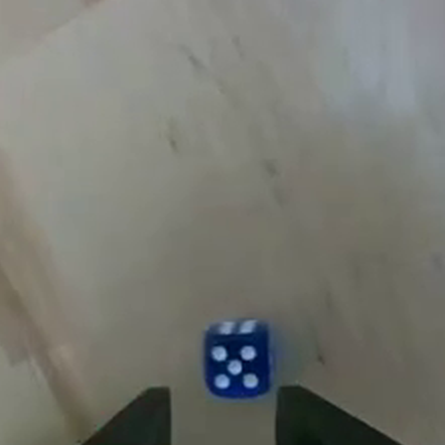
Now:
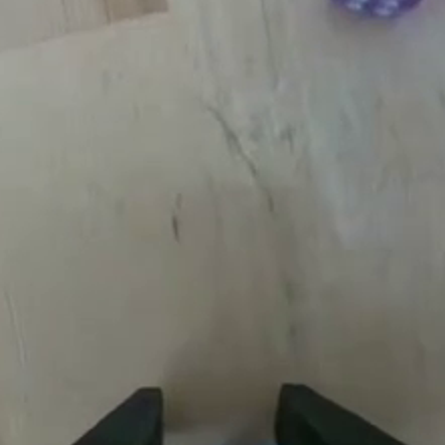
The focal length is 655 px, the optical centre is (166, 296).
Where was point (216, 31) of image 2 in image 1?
out of view
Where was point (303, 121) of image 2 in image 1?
[246, 35]
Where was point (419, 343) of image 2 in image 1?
[381, 182]
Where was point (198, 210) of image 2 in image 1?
[185, 125]
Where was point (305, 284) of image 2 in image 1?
[279, 160]
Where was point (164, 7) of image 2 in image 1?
out of view
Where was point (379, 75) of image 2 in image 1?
out of view
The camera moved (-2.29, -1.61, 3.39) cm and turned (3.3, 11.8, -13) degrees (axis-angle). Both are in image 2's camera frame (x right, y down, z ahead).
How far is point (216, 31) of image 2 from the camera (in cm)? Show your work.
Match in image 1: out of view, so can't triangulate
Depth ≈ 10.6 cm
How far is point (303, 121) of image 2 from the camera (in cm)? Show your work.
Match in image 1: (246, 35)
Lens distortion: small
With the camera's turn undone = (246, 35) rotated by (-3.3, -11.8, 13) degrees = (162, 89)
Disparity in x = 162 - 303 = -141 px
Pixels from centre = 162 - 166 = -4 px
Depth = (focal length * move right - pixels from centre * move ahead) / disparity = (655 * (-2.29) - (-4) * 3.39) / (-141) = (-1499.95 - (-13.56)) / (-141) = -1486.39 / (-141) = 10.5 cm
